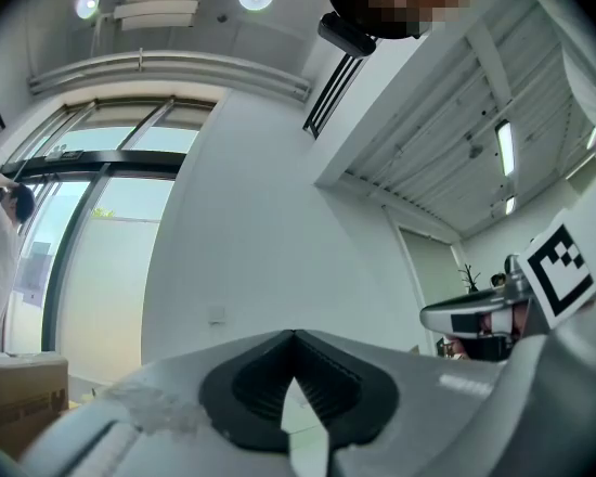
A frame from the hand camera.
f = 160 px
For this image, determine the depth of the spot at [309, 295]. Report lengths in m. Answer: 1.007 m
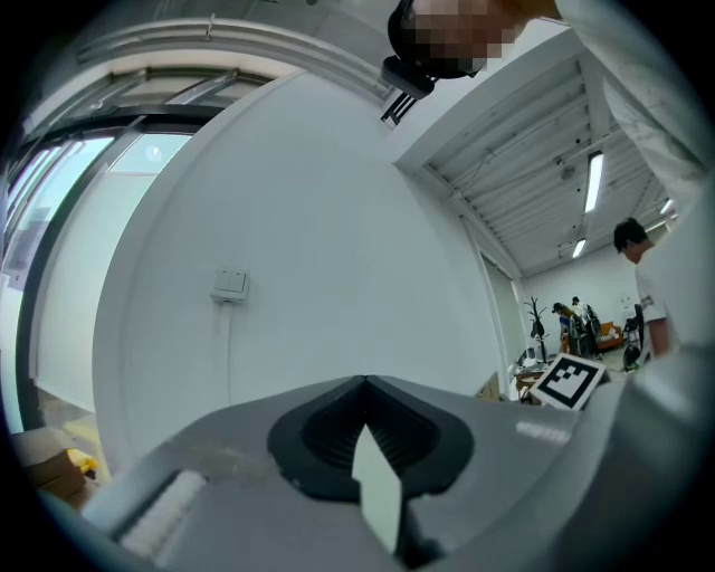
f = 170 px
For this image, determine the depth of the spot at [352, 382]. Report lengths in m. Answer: 0.097 m
